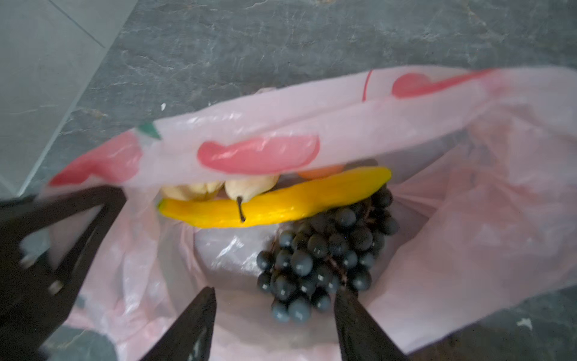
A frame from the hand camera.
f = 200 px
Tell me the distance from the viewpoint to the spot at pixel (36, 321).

10 cm

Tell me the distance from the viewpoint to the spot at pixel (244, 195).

18 cm

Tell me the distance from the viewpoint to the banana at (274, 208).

19 cm

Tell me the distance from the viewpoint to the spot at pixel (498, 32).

23 cm

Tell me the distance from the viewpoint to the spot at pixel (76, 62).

37 cm

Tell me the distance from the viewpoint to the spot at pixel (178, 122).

11 cm

